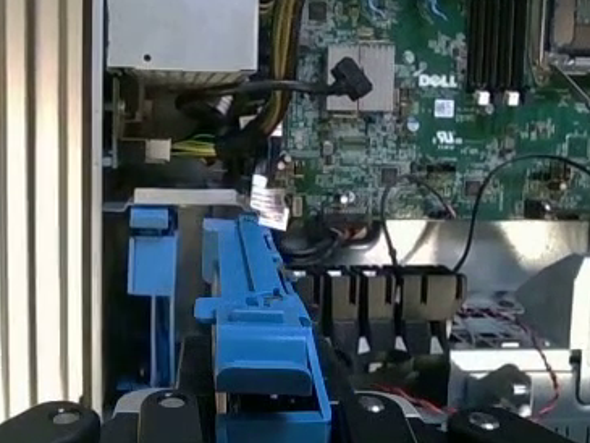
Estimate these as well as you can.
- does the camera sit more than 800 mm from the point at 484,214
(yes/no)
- no
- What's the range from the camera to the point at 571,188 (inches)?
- I'd say 18.3 in.
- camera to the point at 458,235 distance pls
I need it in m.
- 0.465 m from the camera.
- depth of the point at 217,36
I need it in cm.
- I'd estimate 25.8 cm.
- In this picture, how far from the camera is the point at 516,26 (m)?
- Depth: 0.437 m.
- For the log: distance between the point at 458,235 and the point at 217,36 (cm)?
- ~26.7 cm
